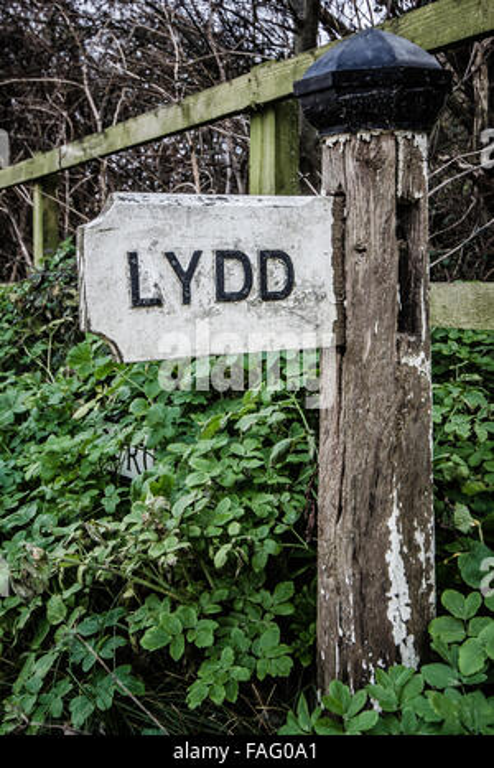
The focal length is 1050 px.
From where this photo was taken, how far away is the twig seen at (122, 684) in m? 1.41
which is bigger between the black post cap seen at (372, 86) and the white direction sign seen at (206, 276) white direction sign
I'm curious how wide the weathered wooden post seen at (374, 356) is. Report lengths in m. 0.13
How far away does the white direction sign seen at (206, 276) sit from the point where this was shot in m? 1.18
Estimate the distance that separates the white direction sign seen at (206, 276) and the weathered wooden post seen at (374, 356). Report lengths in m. 0.23
